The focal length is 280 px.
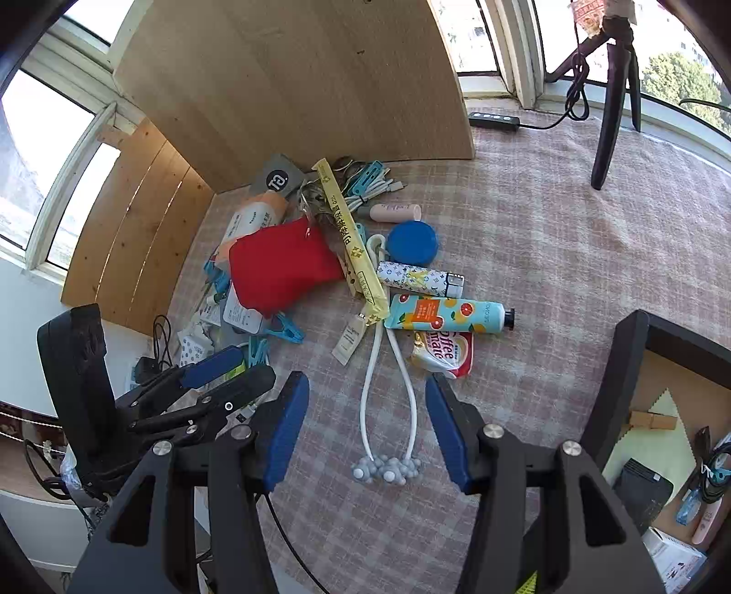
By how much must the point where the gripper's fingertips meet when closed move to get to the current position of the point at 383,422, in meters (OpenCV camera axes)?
(0.015, 0.072, 0.114)

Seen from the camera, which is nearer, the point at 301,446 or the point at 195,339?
the point at 301,446

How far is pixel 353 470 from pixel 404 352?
11.5cm

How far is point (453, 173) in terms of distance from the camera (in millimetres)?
283

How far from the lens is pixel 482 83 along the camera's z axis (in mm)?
279

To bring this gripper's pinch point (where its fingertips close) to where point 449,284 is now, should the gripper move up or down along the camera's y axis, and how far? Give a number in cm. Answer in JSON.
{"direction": "up", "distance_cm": 5.4}

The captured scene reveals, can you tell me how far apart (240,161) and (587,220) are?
52.0 centimetres

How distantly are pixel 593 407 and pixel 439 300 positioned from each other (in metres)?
0.168

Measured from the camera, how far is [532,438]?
18.0 centimetres

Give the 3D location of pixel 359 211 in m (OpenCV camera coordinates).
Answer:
(-0.007, -0.105, 0.307)

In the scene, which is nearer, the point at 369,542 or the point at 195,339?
the point at 369,542

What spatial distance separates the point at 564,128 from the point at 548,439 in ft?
1.121

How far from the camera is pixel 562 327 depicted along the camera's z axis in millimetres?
194

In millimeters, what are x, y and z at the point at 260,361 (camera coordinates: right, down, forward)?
(-128, 68, 321)

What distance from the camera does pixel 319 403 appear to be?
0.280 meters

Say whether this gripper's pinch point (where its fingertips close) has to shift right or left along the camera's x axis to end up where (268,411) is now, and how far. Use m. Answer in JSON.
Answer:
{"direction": "left", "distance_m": 0.034}

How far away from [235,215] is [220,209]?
19.9 centimetres

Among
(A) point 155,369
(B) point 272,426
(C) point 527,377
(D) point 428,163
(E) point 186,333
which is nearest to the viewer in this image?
(B) point 272,426

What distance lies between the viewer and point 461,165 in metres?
0.281

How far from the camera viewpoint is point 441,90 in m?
0.211

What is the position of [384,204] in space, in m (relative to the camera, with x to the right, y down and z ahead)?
(0.020, -0.108, 0.292)

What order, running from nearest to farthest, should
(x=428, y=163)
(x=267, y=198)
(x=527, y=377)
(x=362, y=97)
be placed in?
(x=527, y=377) < (x=362, y=97) < (x=428, y=163) < (x=267, y=198)

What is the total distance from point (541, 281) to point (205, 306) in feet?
1.579

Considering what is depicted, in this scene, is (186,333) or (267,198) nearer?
(267,198)

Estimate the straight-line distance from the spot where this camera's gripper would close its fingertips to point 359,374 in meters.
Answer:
0.142

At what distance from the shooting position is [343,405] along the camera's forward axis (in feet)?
0.872

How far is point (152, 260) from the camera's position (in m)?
0.478
